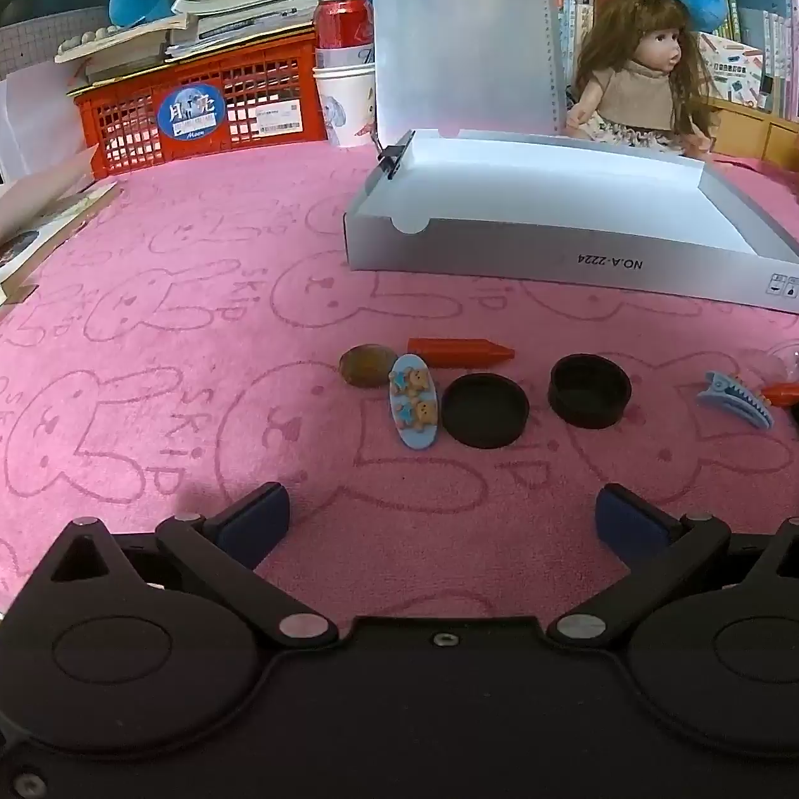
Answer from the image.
The red basket @ (x=256, y=74) stays put; if you carried the blue patterned hair clip there, would you move it right or left across the image? Answer: left
If the robot picked up the blue patterned hair clip, which horizontal direction would it need to carry it to reach the black round lid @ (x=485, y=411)? Answer: left
Left or right: which way does the red can travel to reach the black round lid in this shot? Answer: right
For reaching the paper cup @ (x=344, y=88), does the blue patterned hair clip go up or down in the picture? Answer: up
What horizontal direction, left or right, takes the paper cup to the black round lid in this picture? Answer: right
Tell me whether the paper cup has to head closer to the camera or farther from the camera to reach the black round lid. Answer: closer
